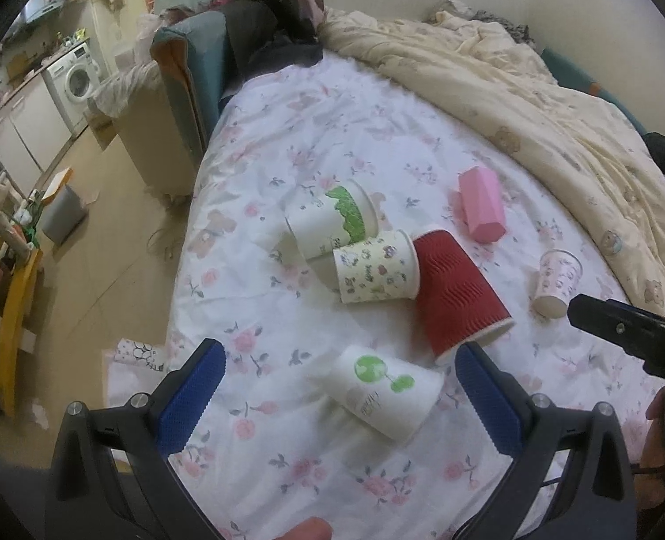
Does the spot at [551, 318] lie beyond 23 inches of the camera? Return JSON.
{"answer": false}

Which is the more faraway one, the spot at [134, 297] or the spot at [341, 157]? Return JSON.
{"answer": "spot at [134, 297]"}

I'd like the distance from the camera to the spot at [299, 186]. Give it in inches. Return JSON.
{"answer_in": 13.7}

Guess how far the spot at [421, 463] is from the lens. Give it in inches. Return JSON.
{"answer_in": 7.9}

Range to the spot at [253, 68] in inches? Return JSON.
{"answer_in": 20.9}

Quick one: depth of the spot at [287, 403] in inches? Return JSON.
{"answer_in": 8.8}

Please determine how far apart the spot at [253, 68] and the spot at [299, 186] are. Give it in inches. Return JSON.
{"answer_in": 18.4}

